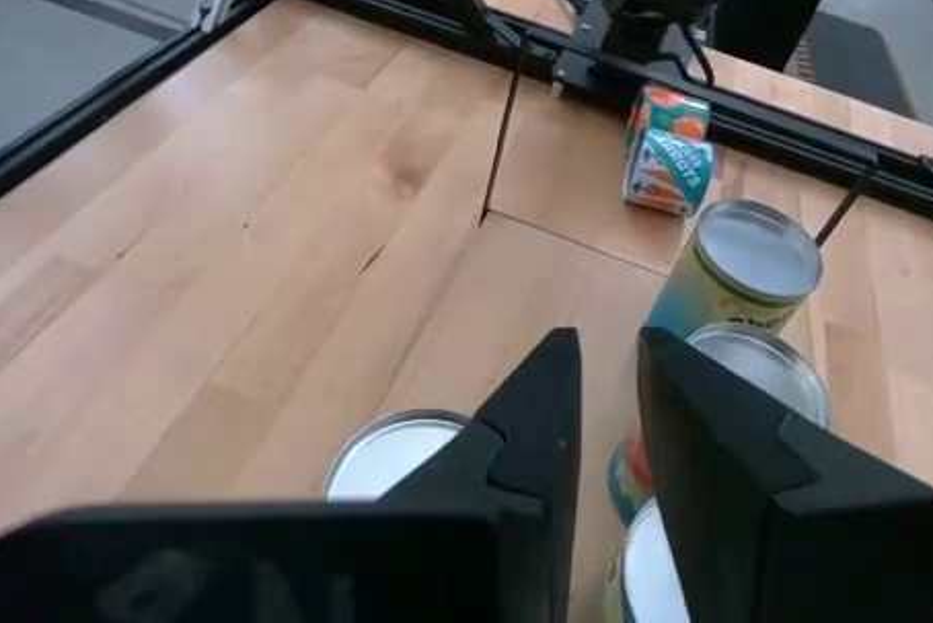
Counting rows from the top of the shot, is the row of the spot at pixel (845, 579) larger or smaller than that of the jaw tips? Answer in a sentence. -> The row number is larger for the spot at pixel (845, 579).
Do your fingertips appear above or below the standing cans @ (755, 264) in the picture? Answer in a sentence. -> In the picture, the fingertips are below the standing cans @ (755, 264).
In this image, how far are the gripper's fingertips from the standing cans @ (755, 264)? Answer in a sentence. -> Distance from the claw tips to the standing cans @ (755, 264) is estimated at 24.1cm.
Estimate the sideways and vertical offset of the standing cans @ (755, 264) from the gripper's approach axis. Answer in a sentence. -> The alignment correction needed for the standing cans @ (755, 264) in the gripper frame is 9.1cm to the right and 6.6cm down.
